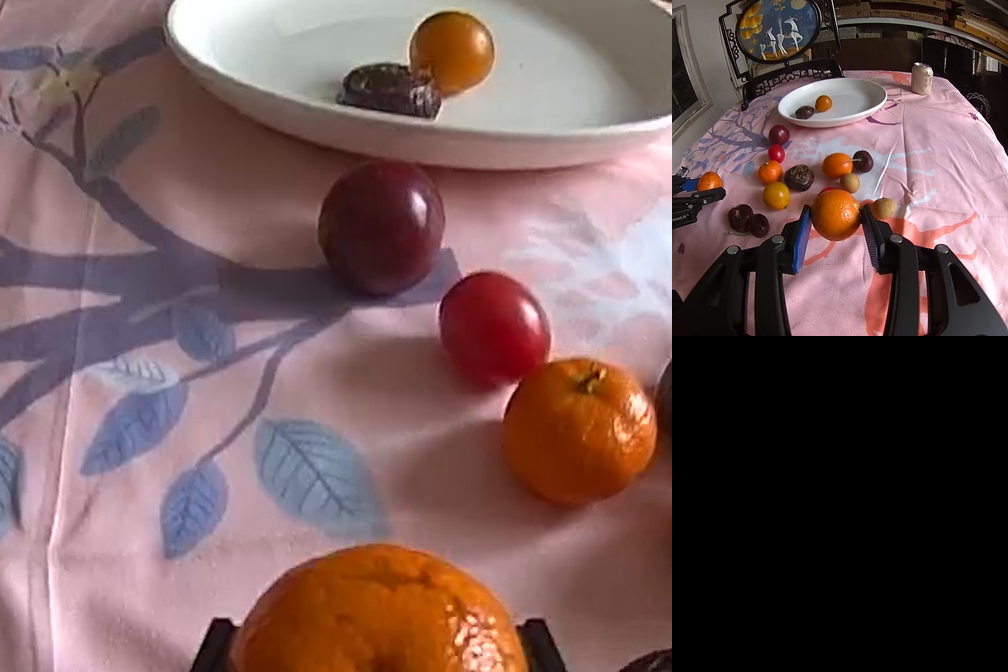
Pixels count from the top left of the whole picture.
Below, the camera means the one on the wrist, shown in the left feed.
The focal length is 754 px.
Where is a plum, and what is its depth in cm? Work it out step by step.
Position in the image: (382, 228)
Edge pixels: (381, 163), (381, 299)
Size in the image = 299 - 163 = 136 px
Actual size ≈ 4.2 cm
Depth = focal length · actual size / size in the image = 754 · 4.2 / 136 = 23.3 cm
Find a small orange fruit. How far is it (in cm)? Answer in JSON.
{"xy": [451, 50], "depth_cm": 28.3}
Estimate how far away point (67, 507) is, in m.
0.182
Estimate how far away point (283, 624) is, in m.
0.099
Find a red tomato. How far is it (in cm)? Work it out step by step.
Position in the image: (494, 329)
Edge pixels: (449, 358), (536, 299)
Size in the image = √((536 - 449)² + (358 - 299)²) = 105 px
Actual size ≈ 3.0 cm
Depth = focal length · actual size / size in the image = 754 · 3.0 / 105 = 21.5 cm
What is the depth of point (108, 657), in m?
0.159
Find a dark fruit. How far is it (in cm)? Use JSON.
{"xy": [390, 90], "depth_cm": 26.1}
